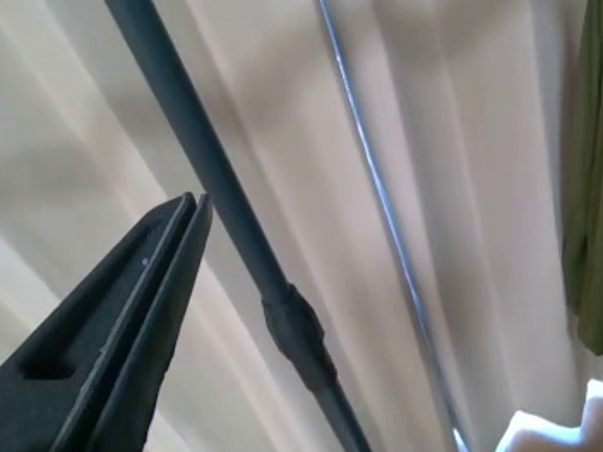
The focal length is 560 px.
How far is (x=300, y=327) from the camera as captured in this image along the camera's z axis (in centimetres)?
38.7

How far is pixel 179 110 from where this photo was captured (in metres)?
0.290

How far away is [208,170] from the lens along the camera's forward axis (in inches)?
12.18

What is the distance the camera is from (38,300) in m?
0.673
